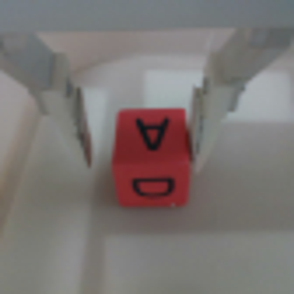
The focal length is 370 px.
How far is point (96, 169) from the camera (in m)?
0.205
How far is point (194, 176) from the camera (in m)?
0.201
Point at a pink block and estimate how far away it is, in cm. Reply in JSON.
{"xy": [155, 159], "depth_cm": 16.6}
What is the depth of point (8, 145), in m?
0.213
